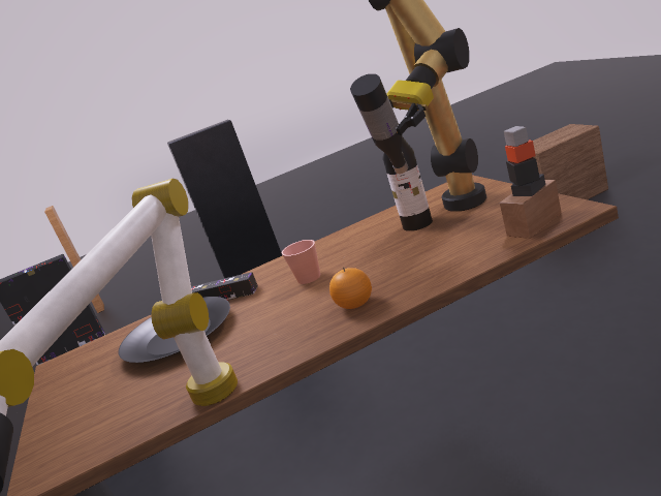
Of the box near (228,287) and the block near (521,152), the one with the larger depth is the box.
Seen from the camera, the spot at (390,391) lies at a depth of 7.0 ft.
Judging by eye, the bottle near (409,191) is 4.6 ft from the camera.
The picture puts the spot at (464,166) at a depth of 4.7 ft.
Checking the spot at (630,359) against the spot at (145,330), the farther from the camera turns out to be the spot at (630,359).
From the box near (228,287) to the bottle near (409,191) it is 1.6 ft.
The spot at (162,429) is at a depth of 3.3 ft.
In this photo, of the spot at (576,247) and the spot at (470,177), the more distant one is the spot at (576,247).
